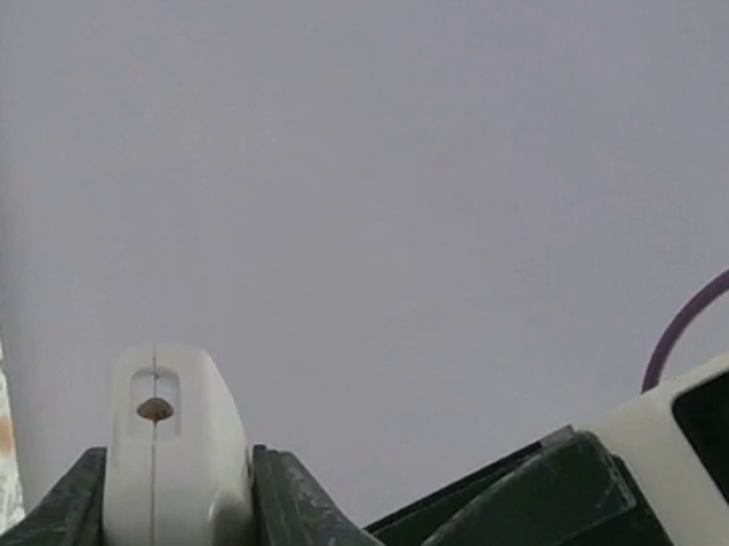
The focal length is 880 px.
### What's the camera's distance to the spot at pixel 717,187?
86.2cm.

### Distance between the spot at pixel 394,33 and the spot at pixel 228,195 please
21.4cm.

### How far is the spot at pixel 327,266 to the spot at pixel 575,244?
23.0cm.

